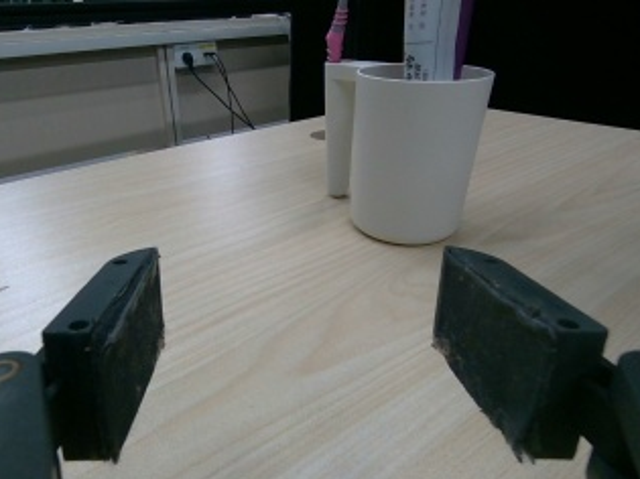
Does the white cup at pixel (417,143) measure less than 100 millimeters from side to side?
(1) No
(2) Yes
(2)
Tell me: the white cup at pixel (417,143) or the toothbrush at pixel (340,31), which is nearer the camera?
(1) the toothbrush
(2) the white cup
(2)
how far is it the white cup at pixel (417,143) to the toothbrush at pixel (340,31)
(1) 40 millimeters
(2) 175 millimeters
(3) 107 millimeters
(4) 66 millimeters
(3)
